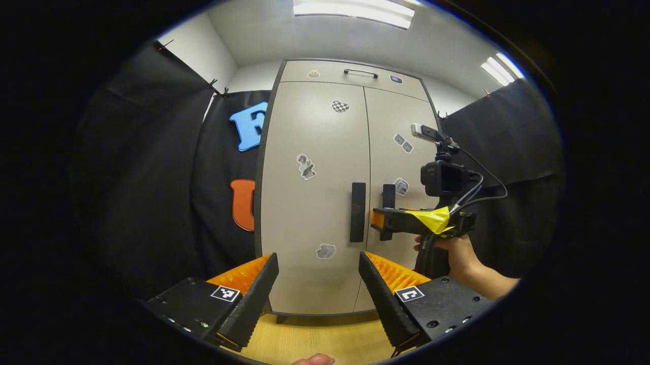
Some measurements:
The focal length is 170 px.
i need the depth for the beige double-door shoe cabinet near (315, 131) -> I'd estimate 36 cm.
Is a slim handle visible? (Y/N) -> Y
